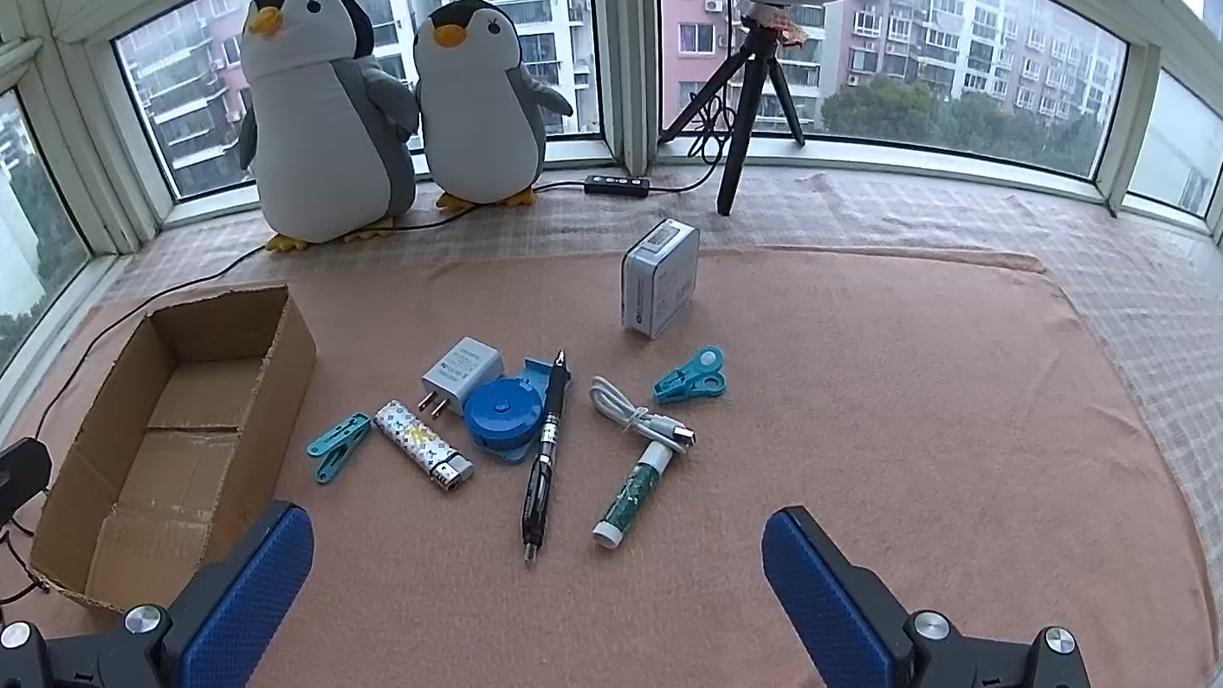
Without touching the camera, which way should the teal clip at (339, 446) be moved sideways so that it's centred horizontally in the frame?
right
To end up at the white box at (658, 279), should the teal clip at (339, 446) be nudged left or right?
right
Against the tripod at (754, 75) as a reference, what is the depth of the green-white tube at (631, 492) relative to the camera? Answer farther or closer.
closer
